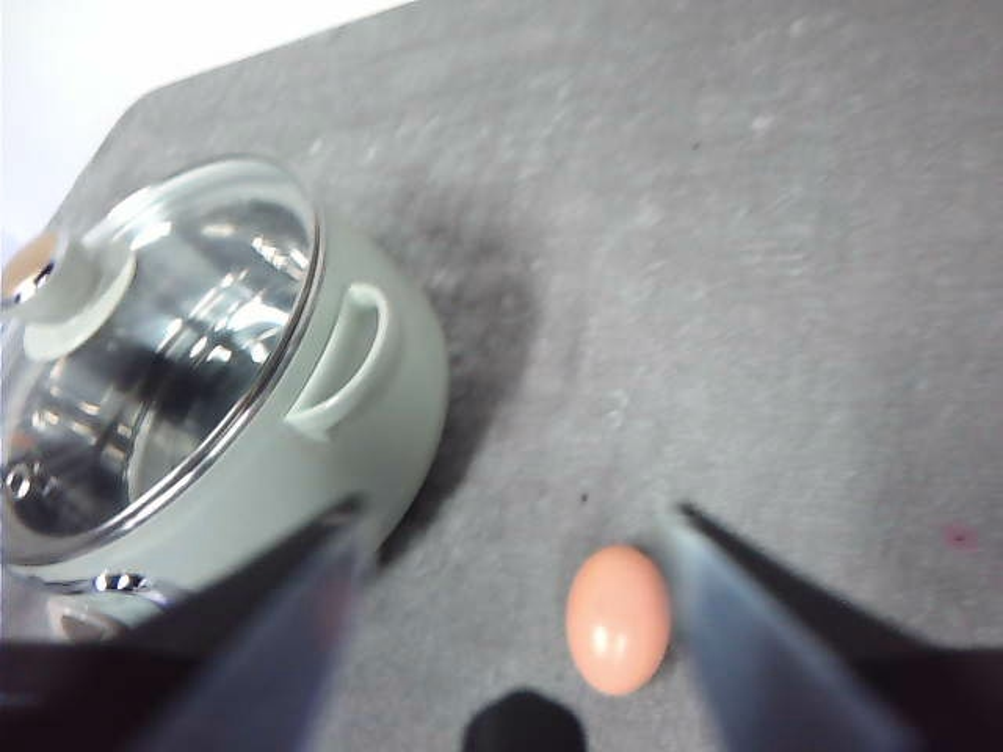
Q1. Sweeping your eyes left to right across the picture, which one do you see second, the lid or the brown egg near (x=618, y=619)?
A1. the brown egg

Q2. Sweeping a sheet leftward across the whole view, which ends up covered last: the brown egg near (x=618, y=619) or the lid?
A2. the lid

Q3. Would nudging the camera rightward bring the pot near (x=224, y=364) closer to the middle of the view?
A3. no

Q4. Cropping slivers off the image's lower edge, which object is lost sooner, the brown egg near (x=618, y=619) or the lid?
A4. the brown egg

